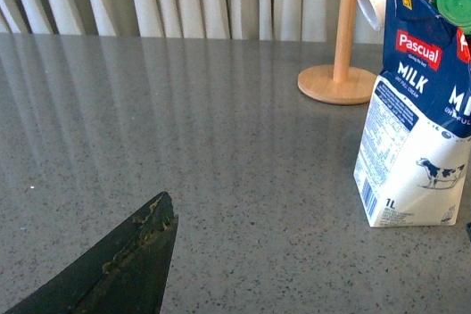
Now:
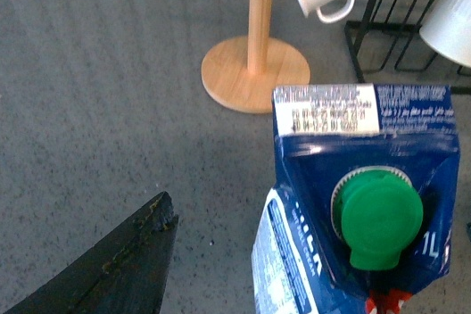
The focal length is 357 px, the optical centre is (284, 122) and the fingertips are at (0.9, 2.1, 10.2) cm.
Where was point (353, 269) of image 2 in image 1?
[448, 24]
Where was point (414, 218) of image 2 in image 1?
out of view
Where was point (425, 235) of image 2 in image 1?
out of view
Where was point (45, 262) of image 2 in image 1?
[199, 170]
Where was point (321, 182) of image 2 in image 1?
out of view
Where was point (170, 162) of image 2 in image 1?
[281, 127]
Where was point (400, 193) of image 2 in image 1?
out of view
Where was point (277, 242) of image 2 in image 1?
[386, 103]
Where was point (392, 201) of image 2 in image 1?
out of view
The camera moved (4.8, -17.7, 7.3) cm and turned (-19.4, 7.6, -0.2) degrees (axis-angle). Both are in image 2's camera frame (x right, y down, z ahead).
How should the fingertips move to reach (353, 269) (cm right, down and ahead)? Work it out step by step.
In image 1: (448, 24)
Lens distortion: small
Without the rotation = (448, 24) rotated by (19.4, -7.6, 0.2) degrees = (416, -115)
Disparity in y = -115 - 269 = -384 px
Pixels from centre = -115 - 122 = -237 px
Depth = (focal length * move down - pixels from centre * move ahead) / disparity = (357 * (-17.7) - (-237) * 7.3) / (-384) = (-6318.9 - (-1730.1)) / (-384) = -4588.8 / (-384) = 12.0 cm
Right of the camera = (x - centre x) * depth / focal length = (353 - 284) * 12.0 / 357 = 2.3 cm
Down from the camera = (y - centre y) * depth / focal length = (269 - 122) * 12.0 / 357 = 4.9 cm
From the fingertips = (right, down, depth) - fingertips = (2.3, 4.9, 12.0) - (0.9, 2.1, 10.2) = (1.4, 2.8, 1.8) cm
Would closing now pinch that exact spot? no
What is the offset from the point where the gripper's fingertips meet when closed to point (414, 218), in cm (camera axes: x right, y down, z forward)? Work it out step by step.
In image 1: out of view, so can't triangulate
Depth ≈ 12.2 cm
Right of the camera = (x - centre x) * depth / focal length = (414 - 284) * 12.2 / 357 = 4.4 cm
Down from the camera = (y - centre y) * depth / focal length = (218 - 122) * 12.2 / 357 = 3.3 cm
From the fingertips = (right, down, depth) - fingertips = (4.4, 3.3, 12.2) - (0.9, 2.1, 10.2) = (3.5, 1.2, 2.0) cm
Would closing now pinch that exact spot? no
